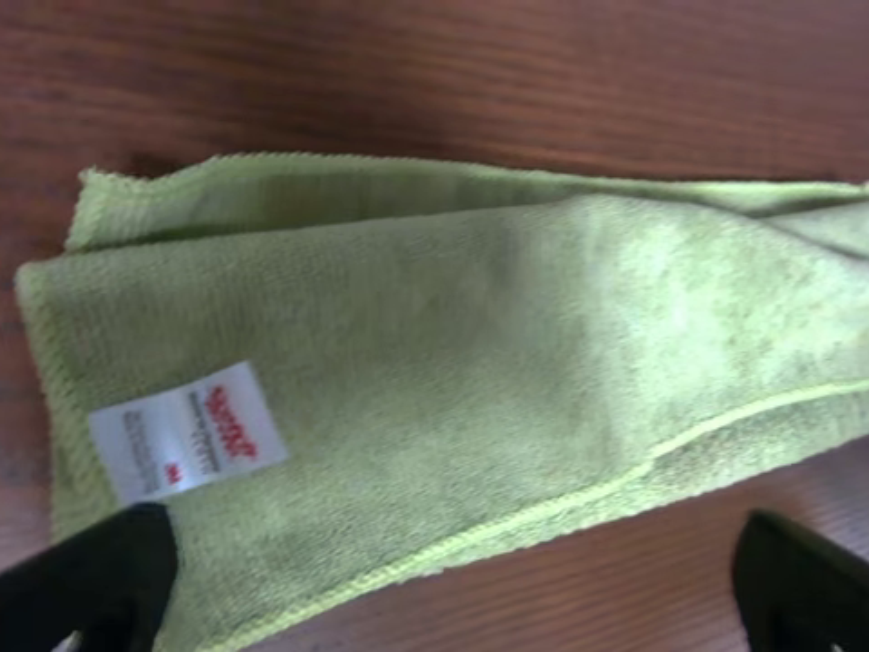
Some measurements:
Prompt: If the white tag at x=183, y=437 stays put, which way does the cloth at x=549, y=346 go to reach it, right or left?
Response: left

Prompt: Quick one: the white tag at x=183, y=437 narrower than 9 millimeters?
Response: nope

